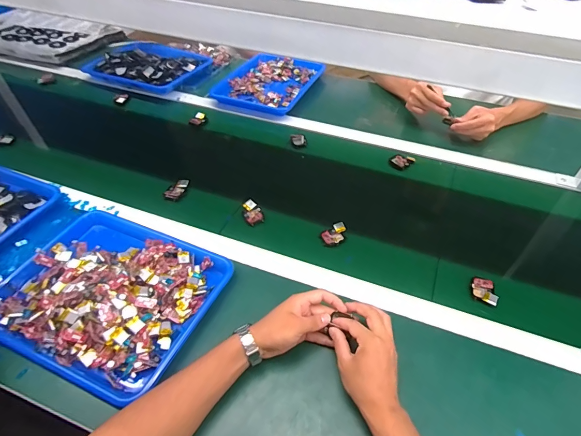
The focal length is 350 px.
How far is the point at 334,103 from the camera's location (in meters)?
1.032

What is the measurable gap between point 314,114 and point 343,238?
504mm

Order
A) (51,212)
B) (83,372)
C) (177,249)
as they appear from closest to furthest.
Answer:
(83,372) → (177,249) → (51,212)

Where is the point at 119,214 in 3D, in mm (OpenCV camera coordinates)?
(-333, -7, 725)

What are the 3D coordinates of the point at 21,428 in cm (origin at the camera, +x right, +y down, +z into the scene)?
(-50.9, 40.3, 72.5)

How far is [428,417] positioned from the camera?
449 millimetres

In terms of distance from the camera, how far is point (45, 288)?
58.8 centimetres

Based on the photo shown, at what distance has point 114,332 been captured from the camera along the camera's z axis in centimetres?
52.8

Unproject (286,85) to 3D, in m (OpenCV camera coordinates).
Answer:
(-0.007, -0.387, 1.023)

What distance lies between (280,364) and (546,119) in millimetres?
945

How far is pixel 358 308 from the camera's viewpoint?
486 millimetres

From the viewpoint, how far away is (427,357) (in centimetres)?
49.7

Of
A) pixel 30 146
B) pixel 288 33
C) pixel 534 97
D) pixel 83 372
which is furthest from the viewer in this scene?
pixel 30 146

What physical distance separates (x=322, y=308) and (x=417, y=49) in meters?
0.353

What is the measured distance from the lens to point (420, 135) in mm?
902

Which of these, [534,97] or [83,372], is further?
[83,372]

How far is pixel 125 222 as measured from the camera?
0.712 metres

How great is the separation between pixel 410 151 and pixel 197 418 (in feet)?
2.172

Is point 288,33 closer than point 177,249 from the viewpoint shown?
Yes

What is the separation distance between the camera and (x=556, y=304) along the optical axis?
1.913ft

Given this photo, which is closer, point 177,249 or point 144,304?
point 144,304

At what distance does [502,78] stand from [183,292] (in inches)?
20.17

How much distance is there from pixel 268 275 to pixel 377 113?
22.96 inches
